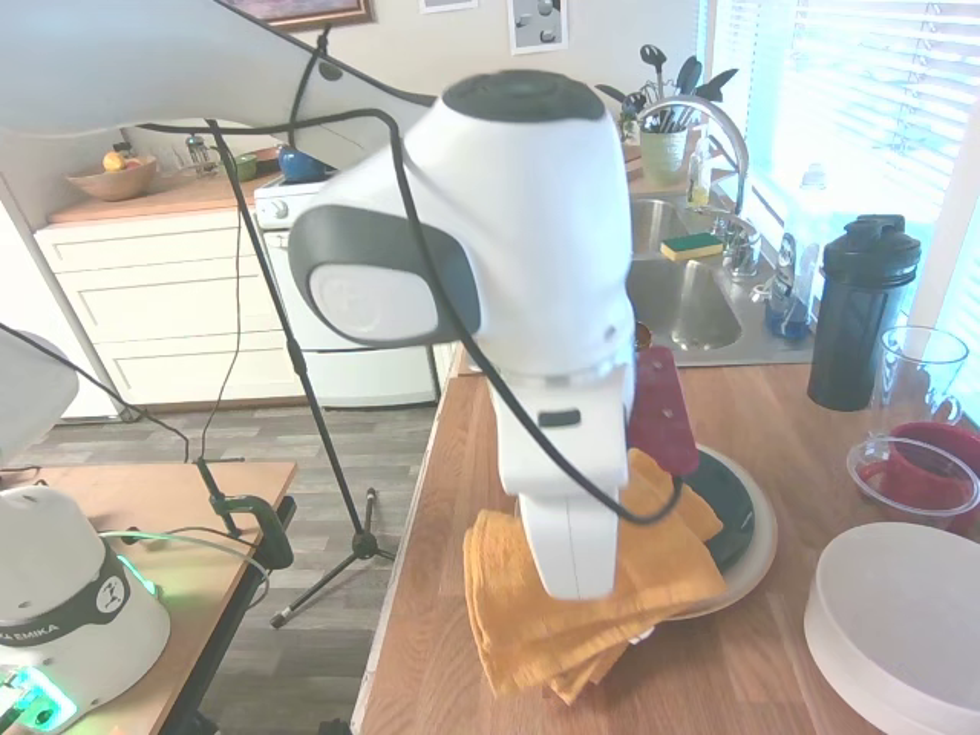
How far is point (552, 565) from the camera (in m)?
0.315
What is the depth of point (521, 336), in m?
0.297
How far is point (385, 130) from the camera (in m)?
0.363
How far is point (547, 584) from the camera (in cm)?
32.4
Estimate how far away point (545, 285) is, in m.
0.270
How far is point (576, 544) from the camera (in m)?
0.305
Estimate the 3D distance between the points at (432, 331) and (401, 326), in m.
0.016
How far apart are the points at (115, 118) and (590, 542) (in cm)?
34.9
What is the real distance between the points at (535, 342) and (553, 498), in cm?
8.1
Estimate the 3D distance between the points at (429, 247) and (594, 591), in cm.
20.4
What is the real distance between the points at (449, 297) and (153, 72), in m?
0.216
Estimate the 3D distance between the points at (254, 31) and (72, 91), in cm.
10.4
